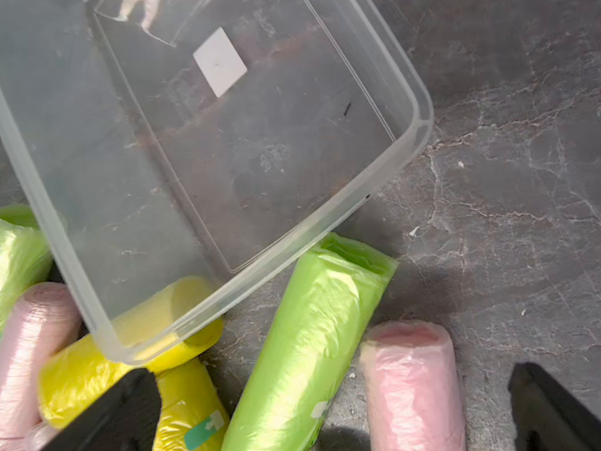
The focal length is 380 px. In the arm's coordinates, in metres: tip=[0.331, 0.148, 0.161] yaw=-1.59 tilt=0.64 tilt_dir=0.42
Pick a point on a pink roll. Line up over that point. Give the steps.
Pink roll: at (408, 360)
Spot straight below the gripper: (406, 295)
Gap right in the picture ≈ 0.006 m
Gap up in the picture ≈ -0.023 m
Picture right, in the arm's axes = (cos(yaw), sin(yaw)) = (cos(-1.59), sin(-1.59)) = (-0.019, -1.000)
Picture up, in the arm's axes = (-sin(yaw), cos(yaw)) = (1.000, -0.019)
Move = gap right × picture right + gap up × picture up = 0.006 × (-0.019, -1.000) + (-0.023) × (1.000, -0.019) = (-0.023, -0.006) m
New position = tip + move = (0.331, 0.148) + (-0.023, -0.006) = (0.308, 0.142) m
Length of the move = √((-0.023)² + (-0.006)²) = 0.024 m
Lined up before the move (within 0.02 m)? 0.024 ≥ 0.02, so no
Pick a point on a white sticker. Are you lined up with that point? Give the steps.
White sticker: at (221, 66)
Spot straight below the gripper: (406, 295)
Gap right in the picture ≈ -0.132 m
Gap up in the picture ≈ 0.150 m
Picture right, in the arm's axes = (cos(yaw), sin(yaw)) = (cos(-1.59), sin(-1.59)) = (-0.019, -1.000)
Picture up, in the arm's axes = (-sin(yaw), cos(yaw)) = (1.000, -0.019)
Move = gap right × picture right + gap up × picture up = -0.132 × (-0.019, -1.000) + 0.150 × (1.000, -0.019) = (0.153, 0.129) m
New position = tip + move = (0.331, 0.148) + (0.153, 0.129) = (0.484, 0.277) m
Length of the move = √(0.153² + 0.129²) = 0.200 m
Lined up (within 0.02 m)? 0.200 ≥ 0.02, so no
